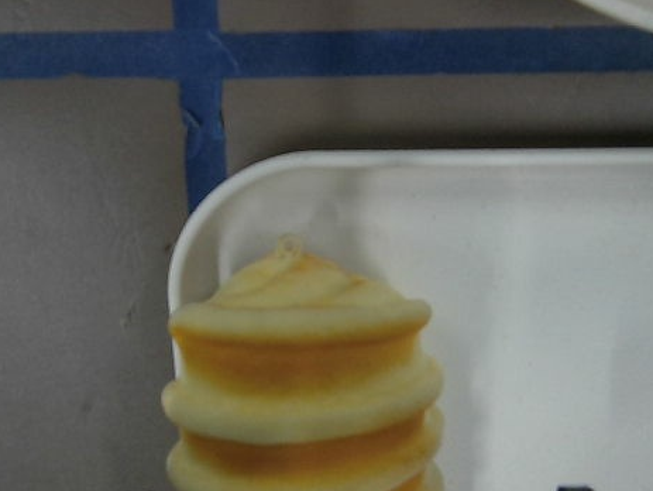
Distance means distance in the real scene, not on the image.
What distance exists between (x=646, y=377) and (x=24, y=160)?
171 mm

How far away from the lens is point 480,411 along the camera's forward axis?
0.596 feet

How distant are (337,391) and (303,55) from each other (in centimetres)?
7.5

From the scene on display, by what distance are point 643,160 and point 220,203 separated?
9.7 centimetres

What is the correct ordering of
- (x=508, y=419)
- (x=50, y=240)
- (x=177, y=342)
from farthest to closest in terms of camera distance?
(x=508, y=419), (x=50, y=240), (x=177, y=342)

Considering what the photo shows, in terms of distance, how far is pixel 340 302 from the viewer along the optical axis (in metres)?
0.14

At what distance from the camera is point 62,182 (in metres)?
0.16

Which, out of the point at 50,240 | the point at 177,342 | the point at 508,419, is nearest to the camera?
the point at 177,342

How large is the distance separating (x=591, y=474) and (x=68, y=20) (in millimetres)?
183

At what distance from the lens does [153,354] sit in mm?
173

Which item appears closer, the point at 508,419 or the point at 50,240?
the point at 50,240

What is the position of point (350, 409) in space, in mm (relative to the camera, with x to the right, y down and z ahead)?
(5, 33, 131)

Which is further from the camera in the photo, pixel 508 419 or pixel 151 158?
pixel 508 419

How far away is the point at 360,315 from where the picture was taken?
0.13 m

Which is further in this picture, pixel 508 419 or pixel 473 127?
pixel 508 419

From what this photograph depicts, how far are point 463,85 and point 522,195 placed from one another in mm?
31

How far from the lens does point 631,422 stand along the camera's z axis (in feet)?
0.61

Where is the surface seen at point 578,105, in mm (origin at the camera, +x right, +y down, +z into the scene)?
(59, -33, 157)

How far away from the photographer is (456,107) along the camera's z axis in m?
0.16

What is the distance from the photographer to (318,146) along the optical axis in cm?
15.7

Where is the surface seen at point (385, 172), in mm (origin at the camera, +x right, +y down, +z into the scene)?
(14, -17, 157)

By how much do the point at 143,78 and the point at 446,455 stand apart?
0.13 m

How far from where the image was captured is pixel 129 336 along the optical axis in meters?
0.17
